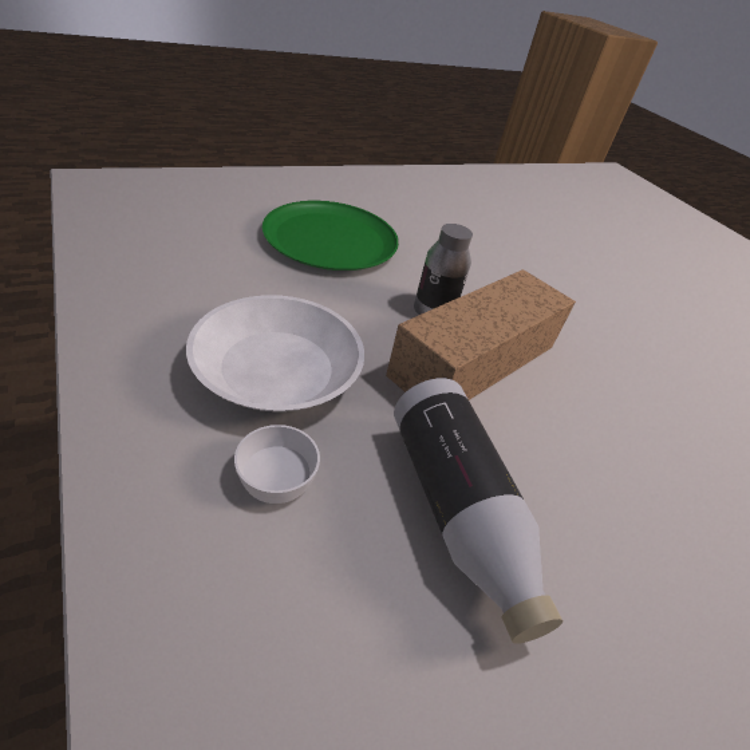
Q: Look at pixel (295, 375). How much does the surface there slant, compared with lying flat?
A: 0°.
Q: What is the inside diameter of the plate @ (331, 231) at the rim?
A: 15.6 centimetres.
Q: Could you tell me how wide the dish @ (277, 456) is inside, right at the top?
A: 5.3 centimetres.
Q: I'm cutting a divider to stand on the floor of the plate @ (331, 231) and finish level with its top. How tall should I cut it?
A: 0.9 centimetres.
